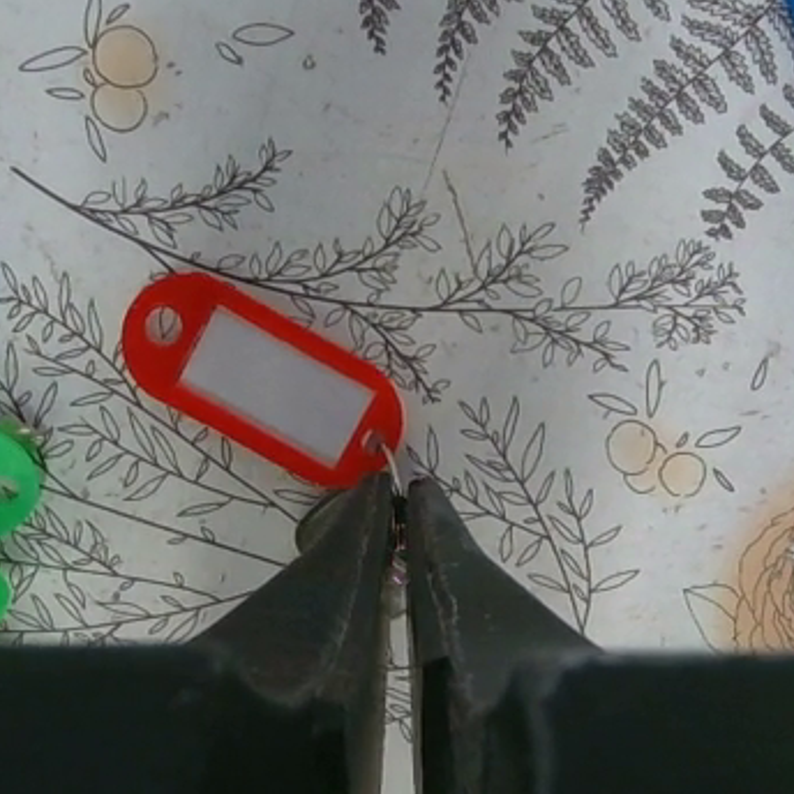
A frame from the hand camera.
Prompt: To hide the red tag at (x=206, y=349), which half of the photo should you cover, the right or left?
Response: Left.

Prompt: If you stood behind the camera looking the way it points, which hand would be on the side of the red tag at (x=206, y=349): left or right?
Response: Left.

